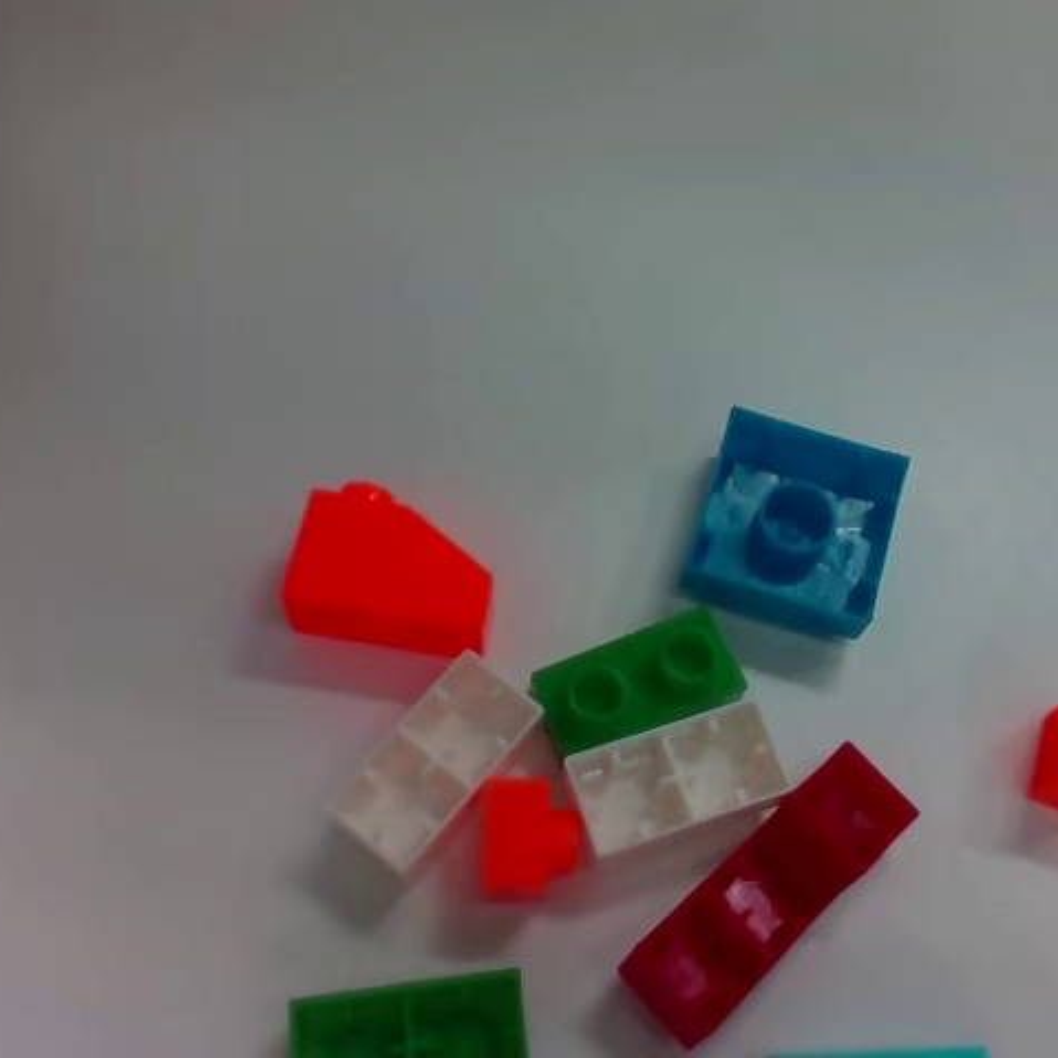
1. If a finger tracing straight across the picture must touch the green block @ (665,672) before the small white block @ (473,716), does it start from the left or right?
right
2. To move the view from the small white block @ (473,716) over to the green block @ (665,672), should the camera pan right or left?
right
